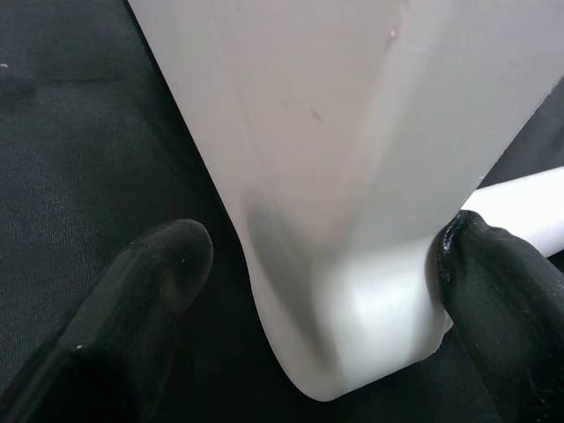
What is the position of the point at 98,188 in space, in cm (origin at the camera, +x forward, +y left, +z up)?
(15.3, 8.1, 0.9)

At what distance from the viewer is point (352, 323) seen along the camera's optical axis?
8.7cm

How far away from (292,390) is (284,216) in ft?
0.201

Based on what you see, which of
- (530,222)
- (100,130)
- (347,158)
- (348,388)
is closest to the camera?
(347,158)

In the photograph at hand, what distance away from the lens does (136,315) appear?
0.206 ft

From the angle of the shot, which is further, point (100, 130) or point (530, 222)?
point (100, 130)

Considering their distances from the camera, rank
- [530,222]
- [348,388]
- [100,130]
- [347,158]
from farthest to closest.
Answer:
[100,130] > [530,222] > [348,388] > [347,158]

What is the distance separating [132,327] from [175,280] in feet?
0.052

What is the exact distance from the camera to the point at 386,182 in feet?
0.211

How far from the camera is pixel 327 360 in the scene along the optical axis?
0.092m

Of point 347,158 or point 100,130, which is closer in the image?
point 347,158

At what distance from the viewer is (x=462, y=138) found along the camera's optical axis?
0.213 ft

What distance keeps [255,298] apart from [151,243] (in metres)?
0.053

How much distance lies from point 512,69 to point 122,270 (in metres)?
0.079

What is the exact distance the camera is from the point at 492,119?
0.065 meters

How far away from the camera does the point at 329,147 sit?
64 millimetres

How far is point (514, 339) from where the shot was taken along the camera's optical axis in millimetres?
64

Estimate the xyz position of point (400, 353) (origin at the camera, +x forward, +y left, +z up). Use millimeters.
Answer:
(94, -30, -38)

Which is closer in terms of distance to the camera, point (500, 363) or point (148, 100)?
point (500, 363)

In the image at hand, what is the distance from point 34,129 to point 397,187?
0.172 metres

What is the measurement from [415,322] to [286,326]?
0.036m

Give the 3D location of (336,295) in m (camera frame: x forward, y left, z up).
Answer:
(0.084, -0.012, -0.020)

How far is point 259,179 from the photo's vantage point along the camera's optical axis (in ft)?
0.309
